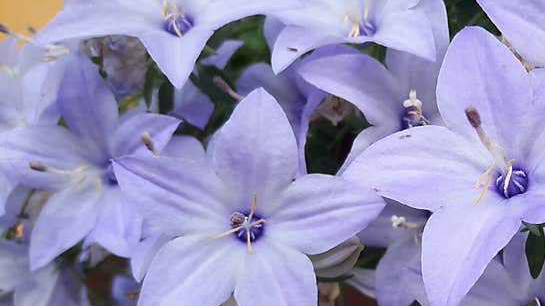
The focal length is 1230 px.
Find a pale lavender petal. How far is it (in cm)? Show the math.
Pixel: (421, 167)
Endpoints: (345, 170), (492, 163)
Apparent span = √((492 − 345)² + (170 − 163)²) = 147 px
Real span ≈ 2.0 cm
Depth = focal length × real span / apparent span = 1230 × 2.0 / 147 = 16.7 cm
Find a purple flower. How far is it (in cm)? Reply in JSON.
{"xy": [504, 160], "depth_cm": 16.8}
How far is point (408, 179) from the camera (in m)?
0.164
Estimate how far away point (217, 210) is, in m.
0.179
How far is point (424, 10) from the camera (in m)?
0.189
